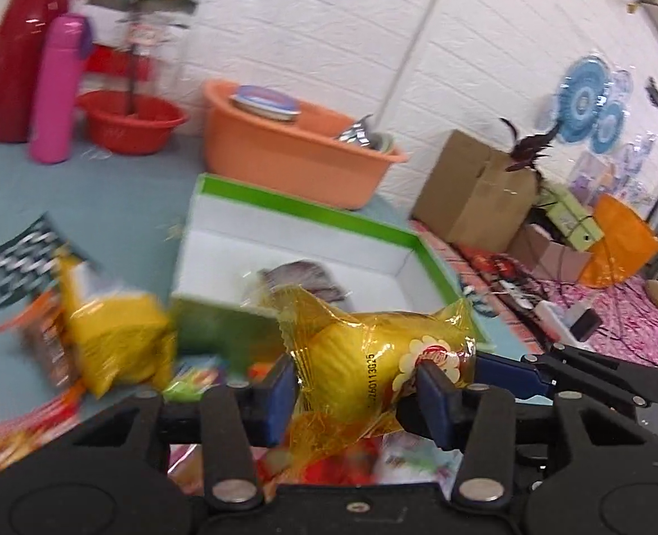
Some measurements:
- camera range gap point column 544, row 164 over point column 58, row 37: 79.3 cm.
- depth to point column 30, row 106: 45.3 cm.
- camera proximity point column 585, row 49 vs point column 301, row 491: Point column 301, row 491.
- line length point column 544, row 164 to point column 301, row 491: 134.1 cm.
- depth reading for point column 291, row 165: 57.1 cm.
